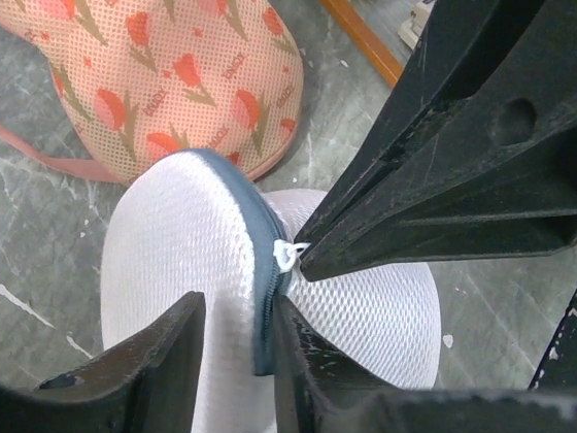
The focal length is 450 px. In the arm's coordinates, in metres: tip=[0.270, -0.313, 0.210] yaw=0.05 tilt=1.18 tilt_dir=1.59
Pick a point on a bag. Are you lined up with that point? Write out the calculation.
Bag: pixel (175, 71)
Going straight down, the gripper lands at: (237, 302)
Offset right in the picture: about -0.045 m
Offset up in the picture: about 0.193 m
Picture right, in the arm's axes = (cos(yaw), sin(yaw)) = (cos(0.05), sin(0.05)) = (0.999, 0.050)
Picture up, in the arm's axes = (-sin(yaw), cos(yaw)) = (-0.050, 0.999)
Move = offset right * picture right + offset up * picture up = -0.045 * (0.999, 0.050) + 0.193 * (-0.050, 0.999) = (-0.055, 0.191) m
New position = tip + move = (0.270, -0.313) + (-0.055, 0.191) = (0.215, -0.122) m
Distance to move = sqrt((-0.055)^2 + 0.191^2) = 0.199 m
Lined up (within 0.02 m)? 0.199 >= 0.02, so no
